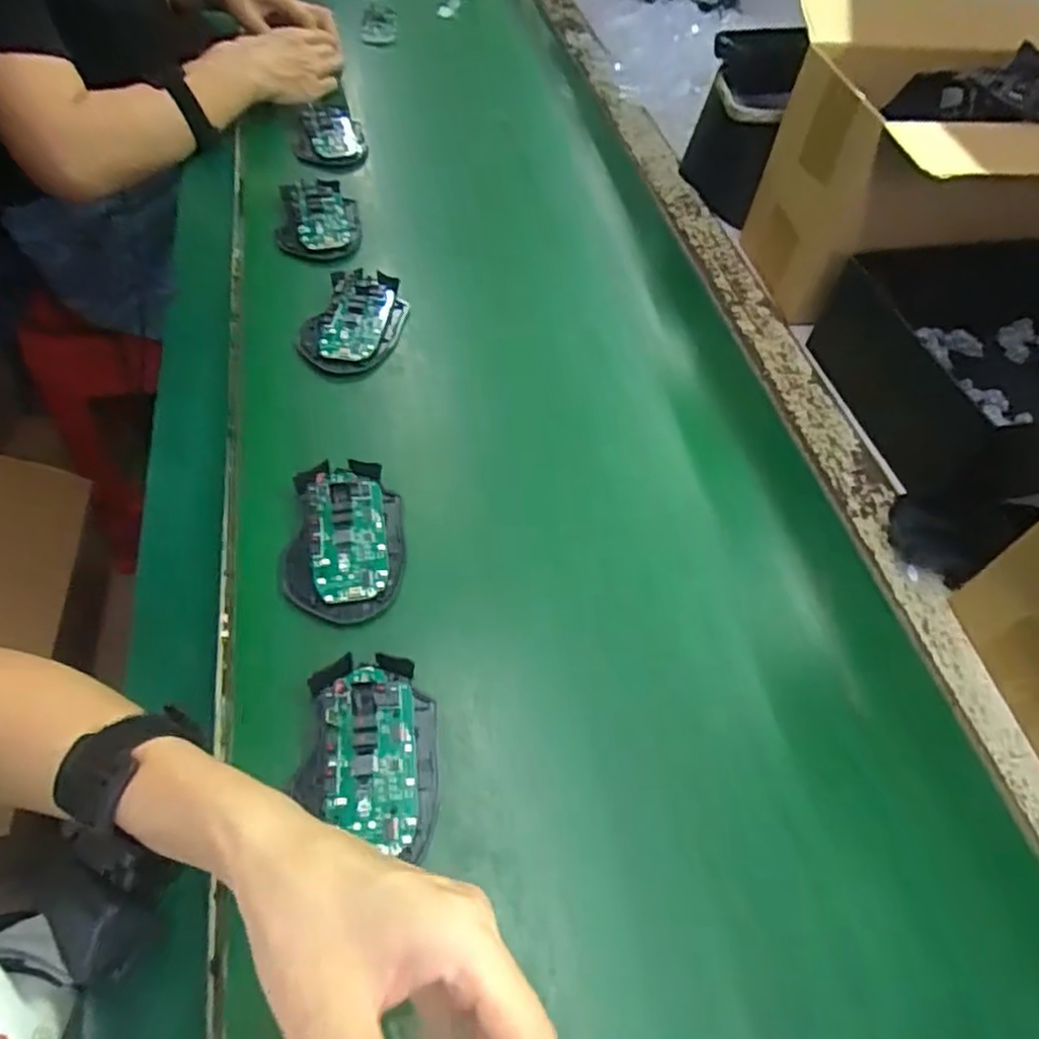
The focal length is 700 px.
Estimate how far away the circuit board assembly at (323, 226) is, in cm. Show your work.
Endpoints: (275, 231), (361, 231)
Real size ≈ 8.4 cm
Apparent size = 361 - 275 = 86 px
Depth = focal length * real size / apparent size = 700 * 8.4 / 86 = 68.4 cm
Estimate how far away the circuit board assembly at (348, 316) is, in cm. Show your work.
Endpoints: (385, 273), (326, 375)
Real size ≈ 9.7 cm
Apparent size = sqrt((385 - 326)^2 + (375 - 273)^2) = 118 px
Depth = focal length * real size / apparent size = 700 * 9.7 / 118 = 57.5 cm
